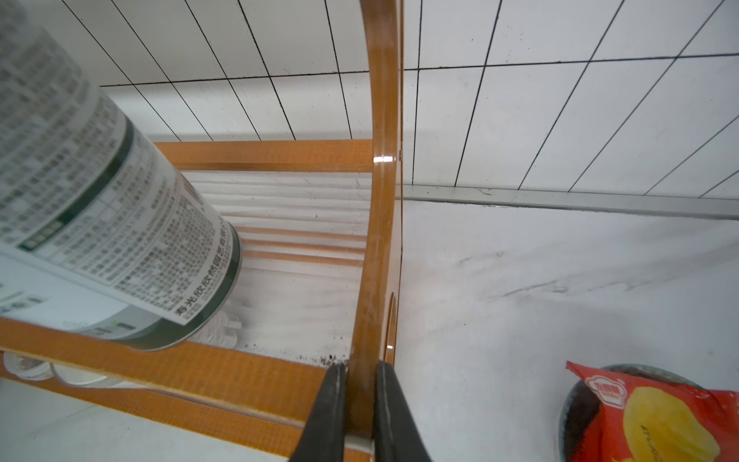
1. Figure out whether the spot at pixel (x=647, y=73) or the spot at pixel (x=155, y=261) is nearer the camera.
the spot at pixel (x=155, y=261)
2. Figure out whether the spot at pixel (x=376, y=289) or the tin can at (x=99, y=224) is nearer the camera.
the tin can at (x=99, y=224)
3. Figure out whether the spot at pixel (x=107, y=61) or the spot at pixel (x=635, y=121) is nearer the camera.
the spot at pixel (x=635, y=121)
4. Figure out whether the spot at pixel (x=99, y=302) or the spot at pixel (x=259, y=44) is nearer the camera.
the spot at pixel (x=99, y=302)
5. Distance, the spot at pixel (x=99, y=302) to the spot at pixel (x=259, y=44)? Roughly is fine.
279 mm
